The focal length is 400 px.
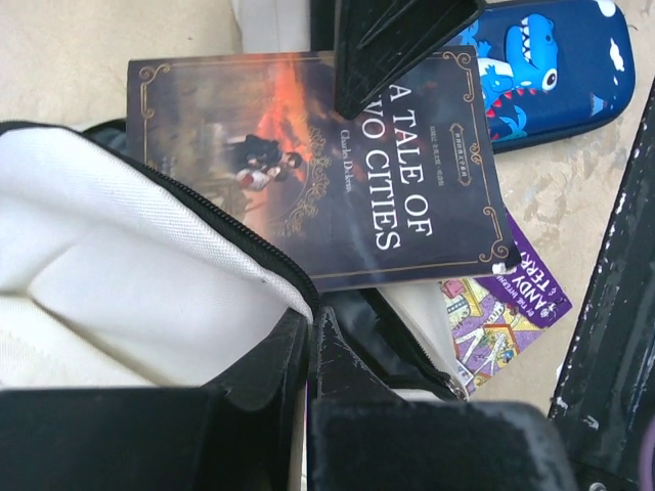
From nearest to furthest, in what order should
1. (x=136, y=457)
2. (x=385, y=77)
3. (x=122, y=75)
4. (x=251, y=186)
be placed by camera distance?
(x=136, y=457) → (x=385, y=77) → (x=251, y=186) → (x=122, y=75)

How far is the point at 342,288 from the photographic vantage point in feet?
0.68

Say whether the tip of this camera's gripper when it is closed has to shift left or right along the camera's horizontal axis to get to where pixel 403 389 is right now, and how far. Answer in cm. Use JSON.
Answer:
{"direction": "right", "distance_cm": 4.6}

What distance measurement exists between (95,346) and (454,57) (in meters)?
0.28

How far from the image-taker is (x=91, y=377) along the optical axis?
0.741 ft

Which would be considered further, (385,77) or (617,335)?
(617,335)

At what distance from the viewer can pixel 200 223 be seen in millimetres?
139

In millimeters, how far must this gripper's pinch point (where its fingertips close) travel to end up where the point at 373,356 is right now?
85

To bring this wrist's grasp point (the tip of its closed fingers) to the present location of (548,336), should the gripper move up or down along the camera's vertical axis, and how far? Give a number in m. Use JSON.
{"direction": "down", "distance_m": 0.045}

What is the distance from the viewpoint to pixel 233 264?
0.14 m

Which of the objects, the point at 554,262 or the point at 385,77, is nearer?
the point at 385,77

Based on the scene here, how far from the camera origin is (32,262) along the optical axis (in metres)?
0.22

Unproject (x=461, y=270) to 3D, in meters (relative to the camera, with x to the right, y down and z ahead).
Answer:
(0.067, 0.012, 0.211)

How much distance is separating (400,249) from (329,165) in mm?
61

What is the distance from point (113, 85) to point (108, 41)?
0.108 feet

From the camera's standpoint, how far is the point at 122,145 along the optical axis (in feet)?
0.81

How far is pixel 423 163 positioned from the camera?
22.5 centimetres

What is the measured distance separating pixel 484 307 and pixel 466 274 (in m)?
0.09

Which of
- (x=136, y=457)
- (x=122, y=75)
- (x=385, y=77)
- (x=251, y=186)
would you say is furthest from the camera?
(x=122, y=75)

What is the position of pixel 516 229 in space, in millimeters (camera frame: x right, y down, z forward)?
(133, -14, 290)

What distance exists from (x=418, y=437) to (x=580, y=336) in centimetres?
34.5

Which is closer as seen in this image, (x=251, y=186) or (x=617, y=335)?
(x=251, y=186)

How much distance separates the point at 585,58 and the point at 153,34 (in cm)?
31.5

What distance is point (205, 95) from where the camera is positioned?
0.749 ft

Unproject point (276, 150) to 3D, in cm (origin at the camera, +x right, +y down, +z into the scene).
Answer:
(-3.2, -5.5, 22.3)

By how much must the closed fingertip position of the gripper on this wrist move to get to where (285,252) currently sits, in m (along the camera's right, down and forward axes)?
(-0.018, -0.023, 0.062)

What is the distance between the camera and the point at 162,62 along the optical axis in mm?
229
